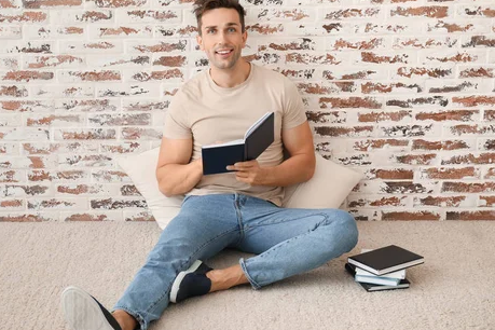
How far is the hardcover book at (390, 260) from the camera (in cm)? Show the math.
Endpoints: (347, 258), (424, 261)
Real size ≈ 29.7 cm
Size in the image = √((424 − 347)² + (261 − 258)²) = 77 px
Focal length ≈ 720 px
Distance = focal length × real size ÷ size in the image = 720 × 29.7 ÷ 77 = 277.7 cm
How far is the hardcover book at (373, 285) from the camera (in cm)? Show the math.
Endpoints: (344, 268), (410, 285)
Real size ≈ 25.8 cm
Size in the image = √((410 − 344)² + (285 − 268)²) = 68 px
Distance = focal length × real size ÷ size in the image = 720 × 25.8 ÷ 68 = 273.2 cm
